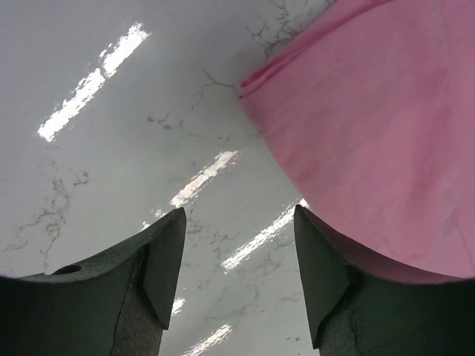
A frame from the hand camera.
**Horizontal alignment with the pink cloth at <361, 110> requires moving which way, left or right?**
Right.

